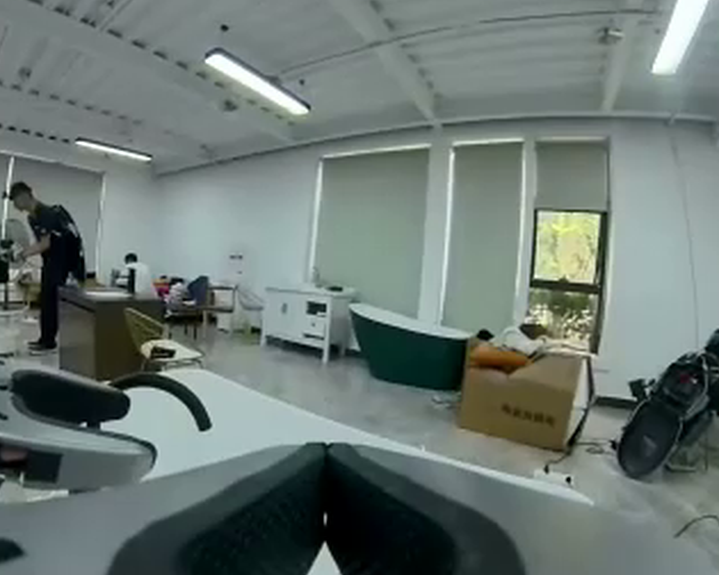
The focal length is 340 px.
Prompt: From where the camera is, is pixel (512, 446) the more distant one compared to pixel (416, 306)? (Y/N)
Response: N

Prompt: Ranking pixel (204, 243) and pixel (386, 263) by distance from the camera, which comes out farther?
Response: Pixel (204, 243)

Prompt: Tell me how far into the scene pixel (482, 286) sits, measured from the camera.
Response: 3.45 m

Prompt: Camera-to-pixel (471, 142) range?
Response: 3.42 m

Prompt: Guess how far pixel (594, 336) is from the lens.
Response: 3.02 m

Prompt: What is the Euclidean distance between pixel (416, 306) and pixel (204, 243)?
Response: 3.41 m

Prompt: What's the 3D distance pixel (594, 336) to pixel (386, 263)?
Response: 2.29 m

